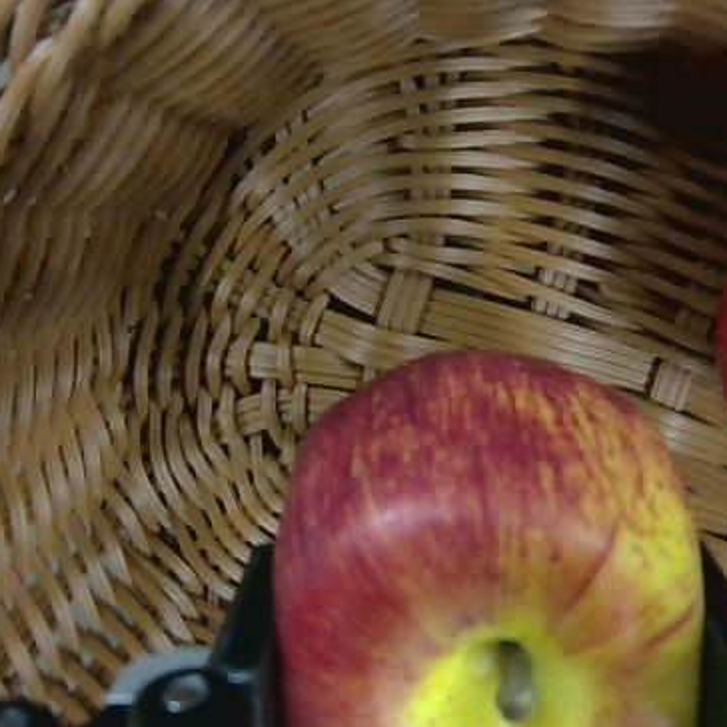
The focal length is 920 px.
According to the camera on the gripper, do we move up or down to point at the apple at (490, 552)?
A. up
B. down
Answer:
A.
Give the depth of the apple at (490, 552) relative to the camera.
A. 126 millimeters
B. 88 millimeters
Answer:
A.
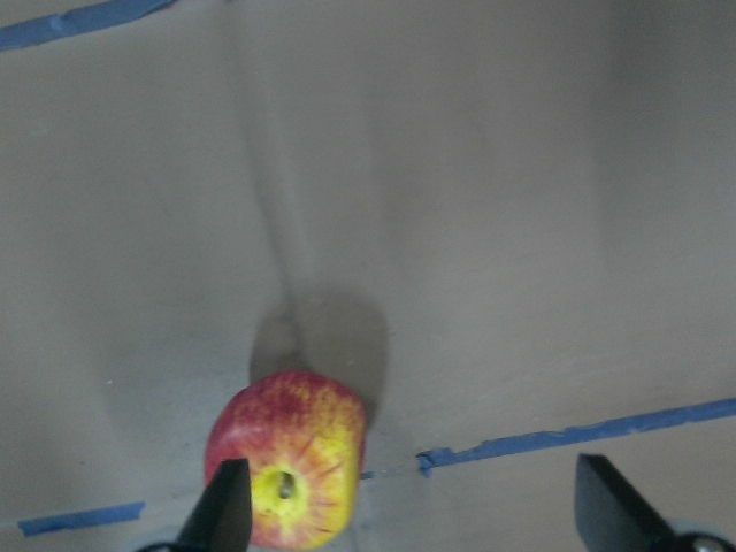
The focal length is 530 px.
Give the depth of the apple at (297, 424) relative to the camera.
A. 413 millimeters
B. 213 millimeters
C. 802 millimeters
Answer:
B.
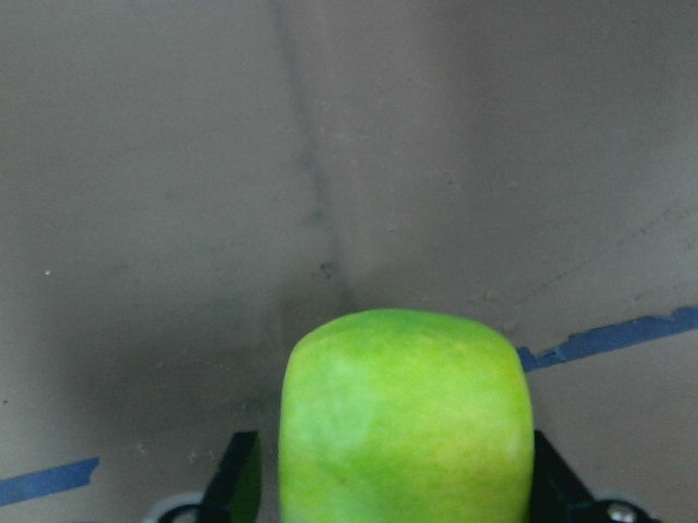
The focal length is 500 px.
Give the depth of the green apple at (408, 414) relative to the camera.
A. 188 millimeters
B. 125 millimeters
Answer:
B.
